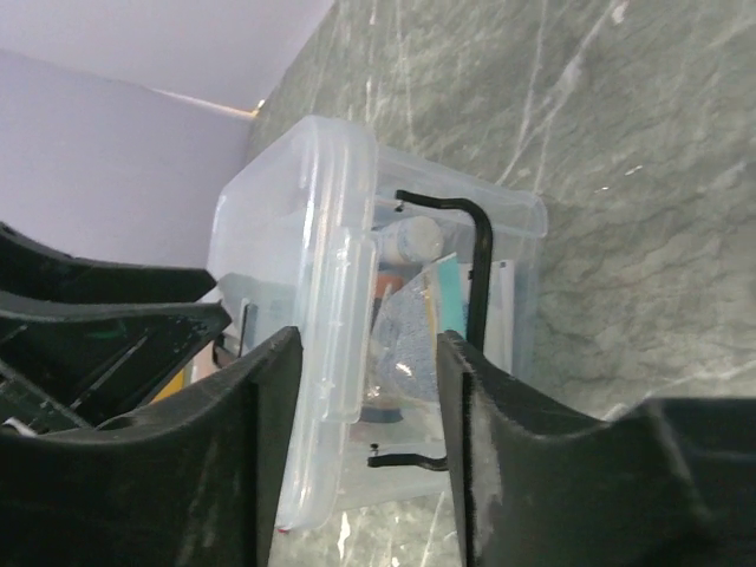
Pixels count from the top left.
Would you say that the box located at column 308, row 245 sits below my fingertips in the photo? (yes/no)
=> No
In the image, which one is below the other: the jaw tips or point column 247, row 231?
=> The jaw tips
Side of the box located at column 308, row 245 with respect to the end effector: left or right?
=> left
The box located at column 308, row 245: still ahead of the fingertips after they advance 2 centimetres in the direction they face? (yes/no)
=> Yes
